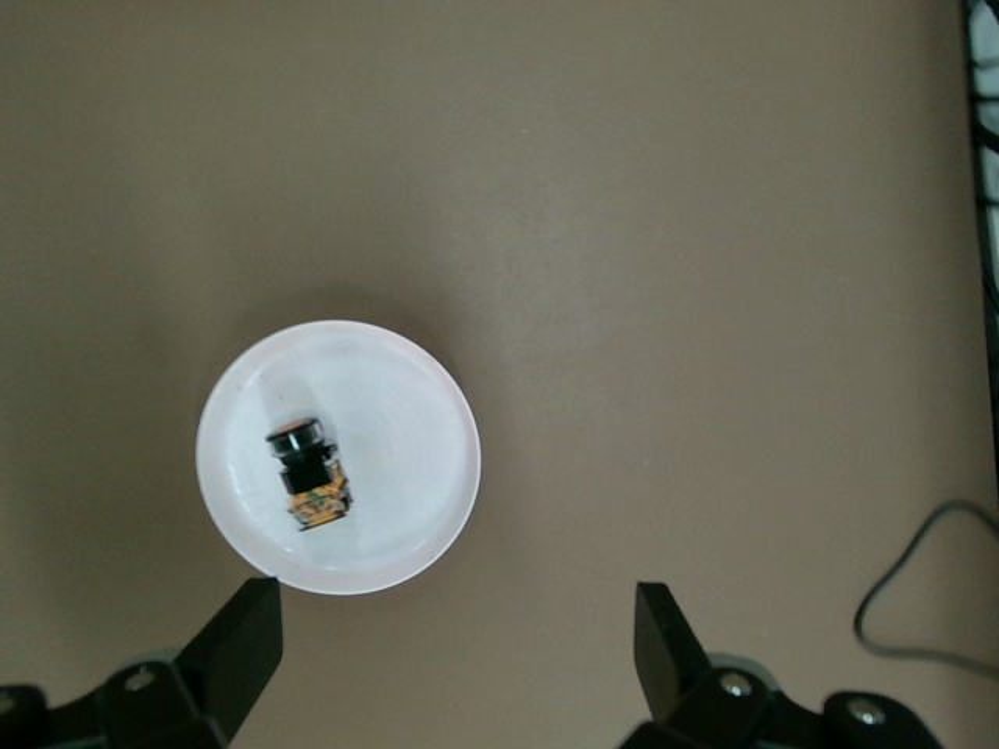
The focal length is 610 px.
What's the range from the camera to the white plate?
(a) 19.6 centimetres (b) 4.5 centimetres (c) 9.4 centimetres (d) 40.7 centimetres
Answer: d
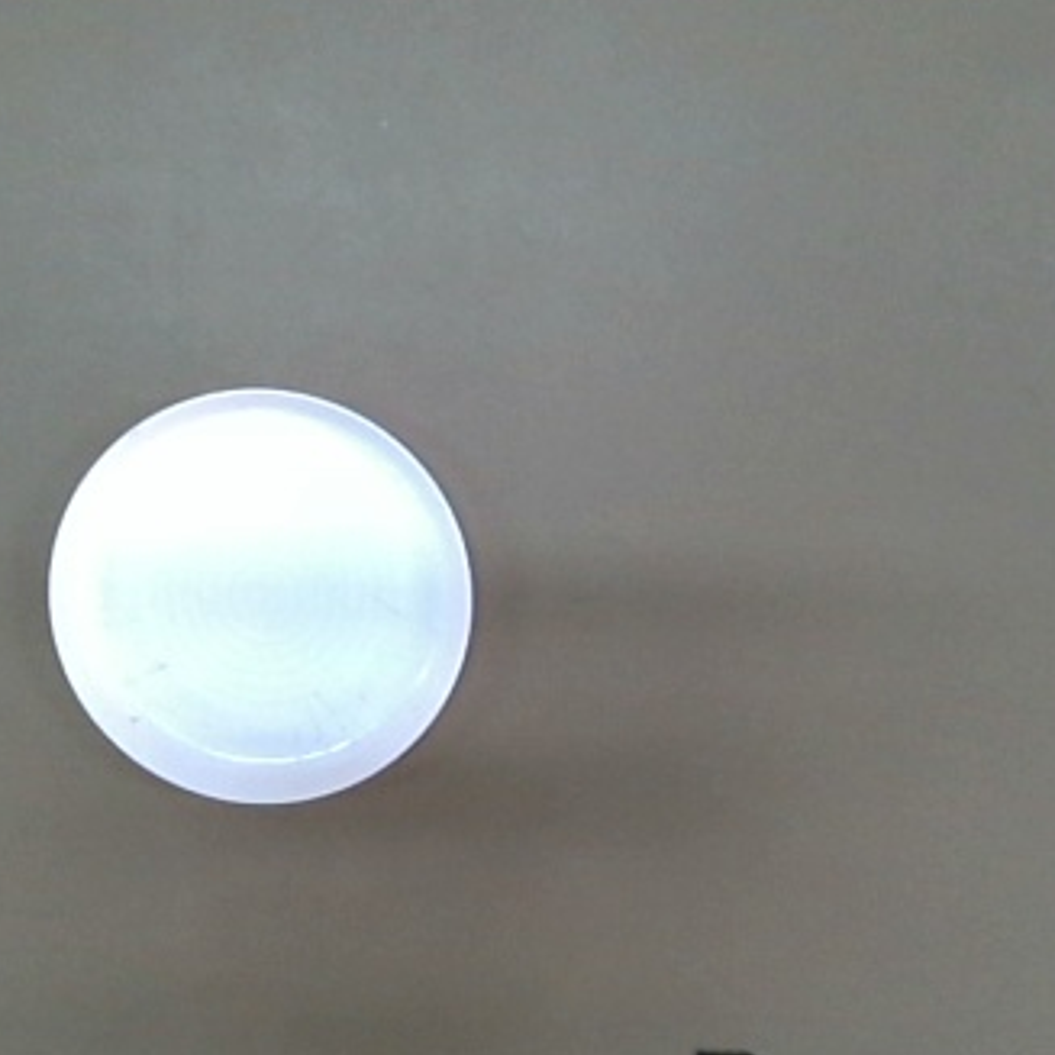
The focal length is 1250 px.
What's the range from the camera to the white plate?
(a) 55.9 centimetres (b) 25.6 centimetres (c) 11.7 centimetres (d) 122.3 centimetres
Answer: a
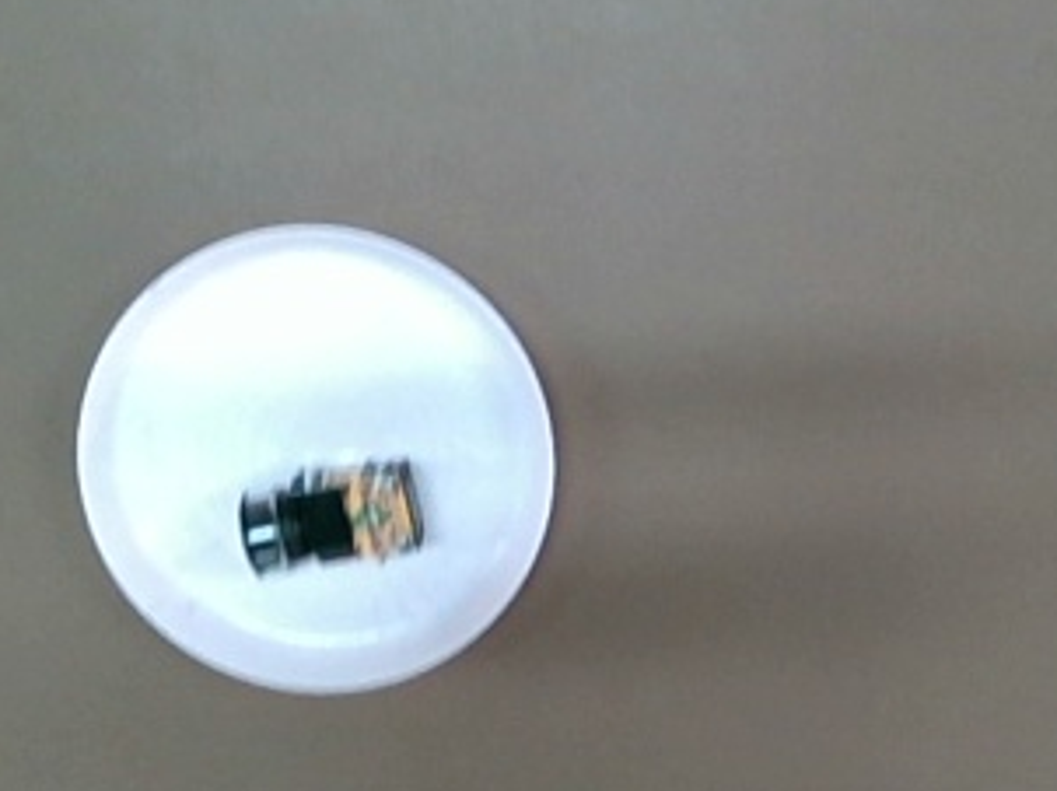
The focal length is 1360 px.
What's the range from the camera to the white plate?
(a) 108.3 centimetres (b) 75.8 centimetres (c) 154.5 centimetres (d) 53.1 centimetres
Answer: d
